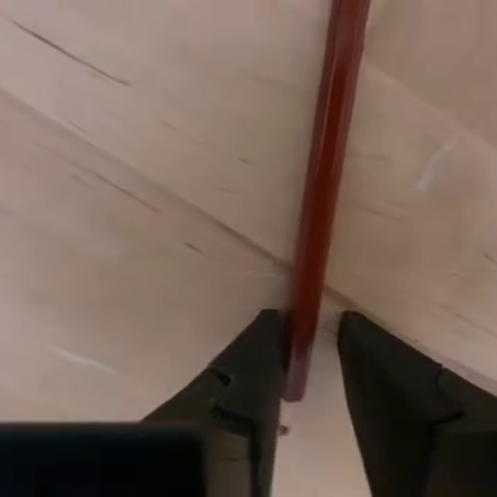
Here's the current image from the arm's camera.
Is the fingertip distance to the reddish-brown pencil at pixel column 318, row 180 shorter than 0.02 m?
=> No
